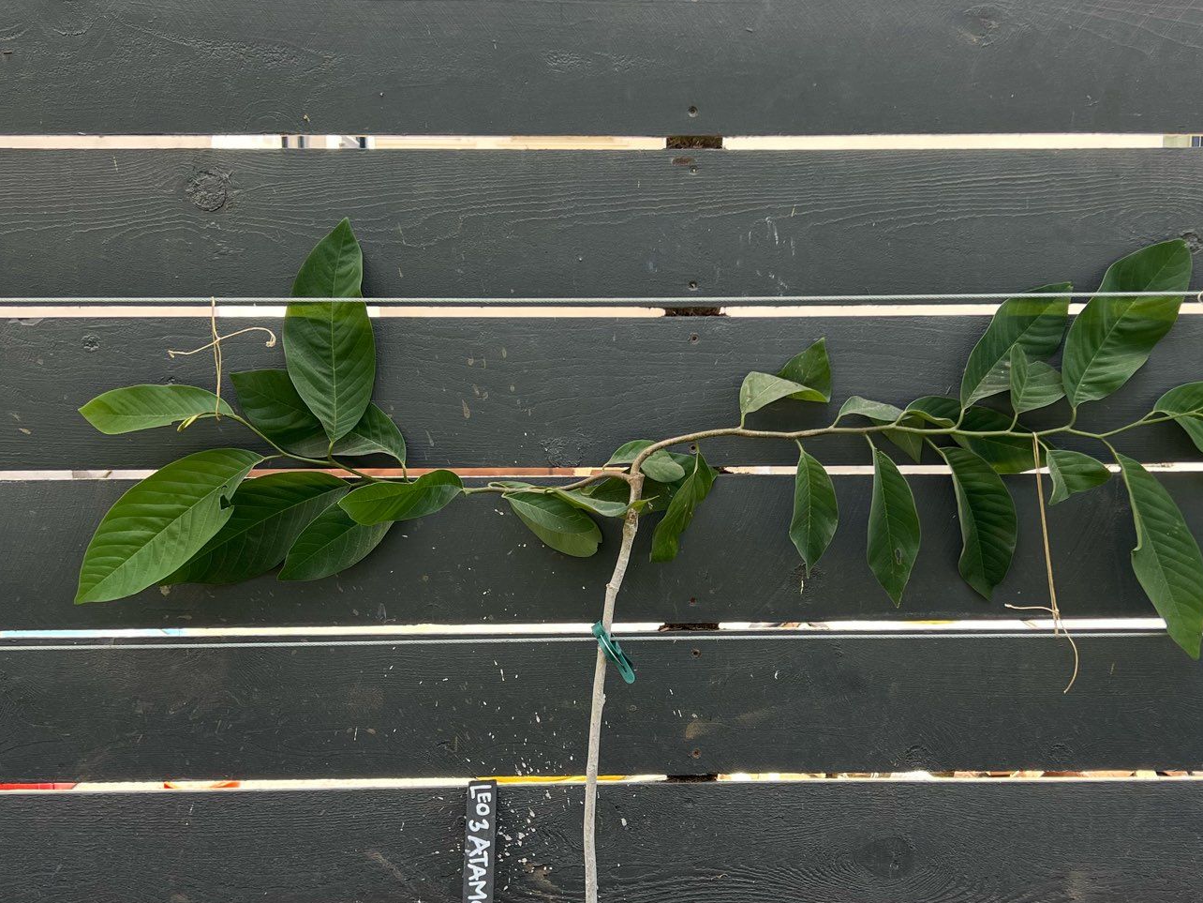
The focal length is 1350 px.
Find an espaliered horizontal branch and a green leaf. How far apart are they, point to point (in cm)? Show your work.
Espaliered horizontal branch: pixel (675, 472), depth ≈ 114.7 cm
Green leaf: pixel (331, 333), depth ≈ 114.8 cm
Offset across the image ≈ 31.7 cm
Depth offset = 114.8 - 114.7 = 0.1 cm
Total distance = √(offset across the image² + depth offset²) = √(31.7² + 0.1²) = 31.7 cm
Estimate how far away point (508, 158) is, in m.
1.187
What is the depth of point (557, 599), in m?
1.220
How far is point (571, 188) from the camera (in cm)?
118.9
